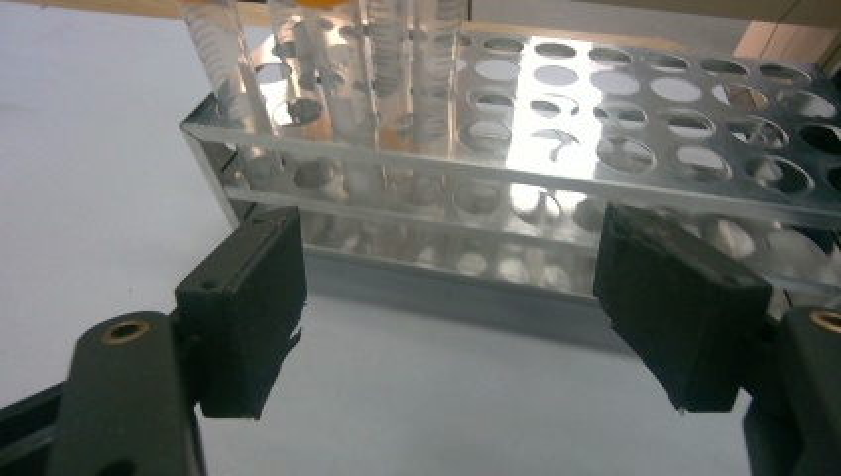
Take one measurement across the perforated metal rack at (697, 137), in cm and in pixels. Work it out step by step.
Real span ≈ 11.1 cm
Edges: (503, 282), (530, 37)
Apparent span = √((530 - 503)² + (282 - 37)²) = 246 px
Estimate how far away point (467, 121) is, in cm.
15.4
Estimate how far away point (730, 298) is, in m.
0.07
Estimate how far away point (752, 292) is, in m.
0.07
